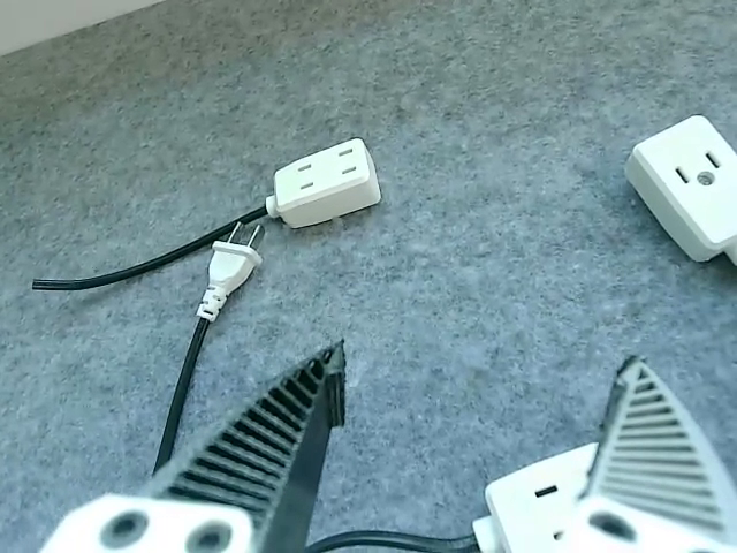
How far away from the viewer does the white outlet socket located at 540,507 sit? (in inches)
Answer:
6.1 inches
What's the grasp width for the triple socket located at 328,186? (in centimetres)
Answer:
3.1 centimetres
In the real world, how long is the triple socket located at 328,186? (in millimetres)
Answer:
50 millimetres
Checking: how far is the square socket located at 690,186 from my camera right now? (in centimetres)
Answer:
18.8 centimetres
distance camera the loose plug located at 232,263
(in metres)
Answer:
0.242 metres
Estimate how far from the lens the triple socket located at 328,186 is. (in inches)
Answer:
9.3 inches
